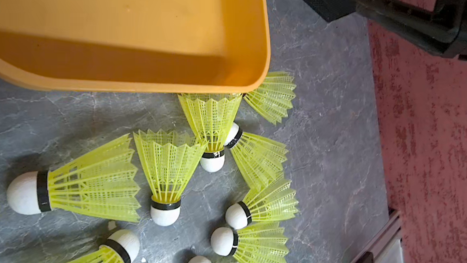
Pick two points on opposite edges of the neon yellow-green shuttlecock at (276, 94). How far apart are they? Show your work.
True size ≈ 5.7 cm
Edge pixels: (258, 112), (293, 79)
Apparent size = √((293 - 258)² + (112 - 79)²) = 48 px
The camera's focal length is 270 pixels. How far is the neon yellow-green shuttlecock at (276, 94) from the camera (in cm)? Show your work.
Depth = focal length × true size / apparent size = 270 × 5.7 / 48 = 32.1 cm
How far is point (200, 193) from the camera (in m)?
0.29
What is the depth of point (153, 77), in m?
0.26
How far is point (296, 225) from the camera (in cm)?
41.1
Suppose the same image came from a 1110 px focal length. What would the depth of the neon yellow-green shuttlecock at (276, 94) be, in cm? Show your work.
Depth = focal length × true size / apparent size = 1110 × 5.7 / 48 = 131.8 cm
